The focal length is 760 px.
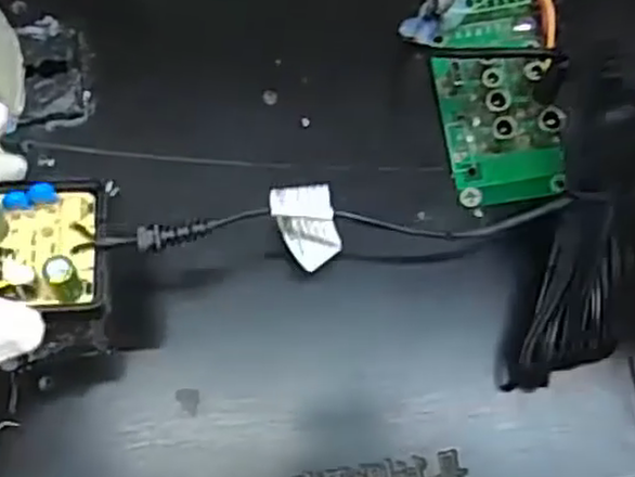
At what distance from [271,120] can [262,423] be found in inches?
4.61

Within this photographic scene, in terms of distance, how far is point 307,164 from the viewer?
29.0 cm

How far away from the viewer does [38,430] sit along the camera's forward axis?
0.824 ft

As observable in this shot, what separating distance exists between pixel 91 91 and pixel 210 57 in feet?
0.17

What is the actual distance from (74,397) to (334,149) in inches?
5.14

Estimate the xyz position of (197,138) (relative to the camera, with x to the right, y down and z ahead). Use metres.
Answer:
(-0.047, -0.038, 0.297)

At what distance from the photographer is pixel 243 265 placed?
0.894ft

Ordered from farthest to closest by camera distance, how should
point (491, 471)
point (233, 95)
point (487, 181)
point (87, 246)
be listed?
point (233, 95)
point (487, 181)
point (491, 471)
point (87, 246)

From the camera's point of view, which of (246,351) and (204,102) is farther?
(204,102)

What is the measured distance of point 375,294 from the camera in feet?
0.89

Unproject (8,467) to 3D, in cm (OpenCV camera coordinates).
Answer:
(-10.3, 7.6, 24.6)

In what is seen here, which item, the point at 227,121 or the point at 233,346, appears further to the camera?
the point at 227,121

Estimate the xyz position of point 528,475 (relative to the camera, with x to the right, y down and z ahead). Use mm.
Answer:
(70, 79, 249)

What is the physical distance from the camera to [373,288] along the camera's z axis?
0.889ft

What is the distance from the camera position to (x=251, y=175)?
0.943ft

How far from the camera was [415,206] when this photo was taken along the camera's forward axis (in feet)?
0.90

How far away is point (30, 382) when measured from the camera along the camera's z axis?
254 mm

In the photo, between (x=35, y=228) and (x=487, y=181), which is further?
(x=487, y=181)

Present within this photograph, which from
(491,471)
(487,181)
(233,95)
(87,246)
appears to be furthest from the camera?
(233,95)

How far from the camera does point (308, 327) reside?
26.7 cm

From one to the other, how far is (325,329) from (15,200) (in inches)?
4.37

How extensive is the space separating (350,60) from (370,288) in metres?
0.10

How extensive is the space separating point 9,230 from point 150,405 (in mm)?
79
